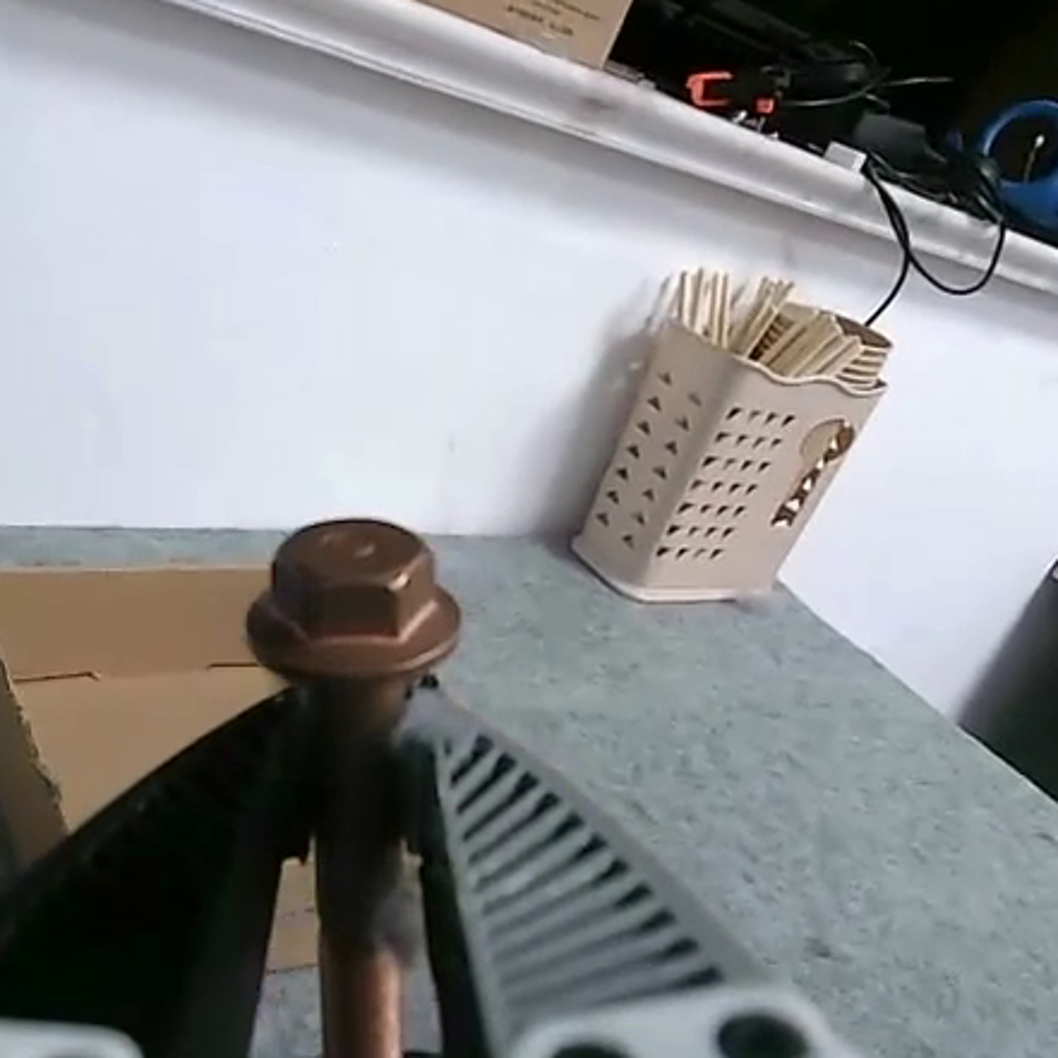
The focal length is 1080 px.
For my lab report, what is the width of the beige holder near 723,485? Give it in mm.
132 millimeters.
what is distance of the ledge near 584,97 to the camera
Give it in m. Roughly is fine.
0.49 meters.
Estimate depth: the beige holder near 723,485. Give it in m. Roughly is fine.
0.62 meters.
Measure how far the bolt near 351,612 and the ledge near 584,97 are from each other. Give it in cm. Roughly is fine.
45 centimeters.
